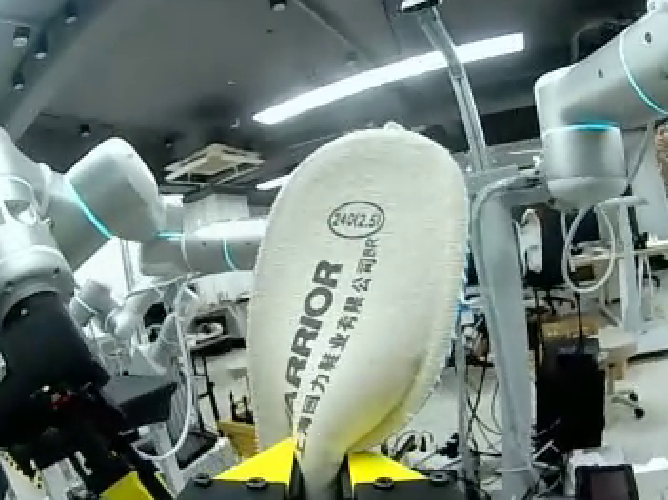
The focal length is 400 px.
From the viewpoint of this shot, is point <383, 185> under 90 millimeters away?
No.

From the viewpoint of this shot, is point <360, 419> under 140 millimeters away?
Yes.

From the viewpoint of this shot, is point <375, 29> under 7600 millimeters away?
Yes.

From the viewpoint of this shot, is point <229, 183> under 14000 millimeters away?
Yes.

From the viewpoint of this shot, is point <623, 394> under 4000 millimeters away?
Yes.

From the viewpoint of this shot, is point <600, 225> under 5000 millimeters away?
Yes.

